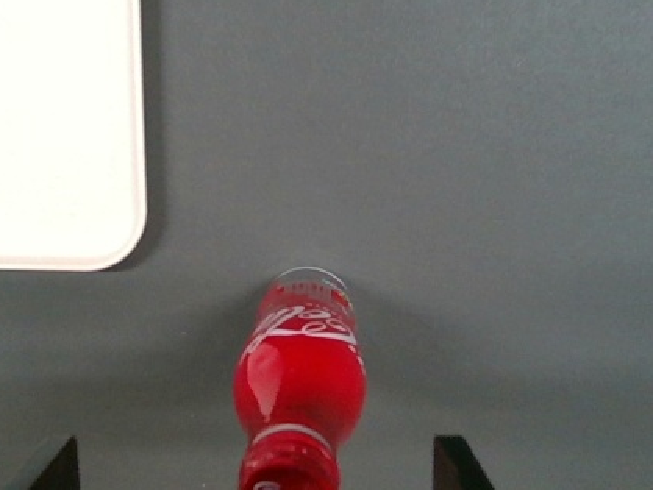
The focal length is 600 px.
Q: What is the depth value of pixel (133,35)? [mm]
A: 311mm
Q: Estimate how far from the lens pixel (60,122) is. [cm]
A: 32cm
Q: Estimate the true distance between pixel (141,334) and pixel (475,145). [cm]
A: 21cm
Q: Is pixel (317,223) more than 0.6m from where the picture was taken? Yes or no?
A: no
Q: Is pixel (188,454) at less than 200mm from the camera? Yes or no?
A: no
